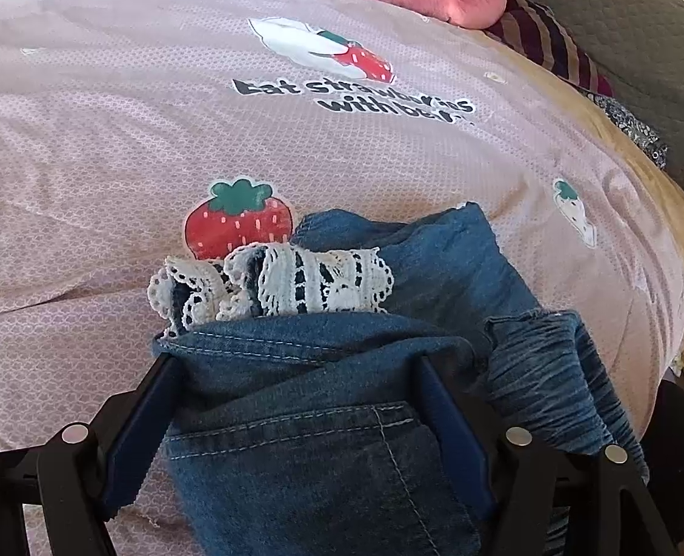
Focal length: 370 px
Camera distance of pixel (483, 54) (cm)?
51.3 cm
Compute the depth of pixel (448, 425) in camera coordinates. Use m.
0.087 m
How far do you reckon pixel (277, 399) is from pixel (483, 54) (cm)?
63.6 cm
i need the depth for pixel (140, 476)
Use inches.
2.7 in
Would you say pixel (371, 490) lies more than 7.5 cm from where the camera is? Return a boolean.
true
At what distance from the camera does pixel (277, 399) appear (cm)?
9.9 cm
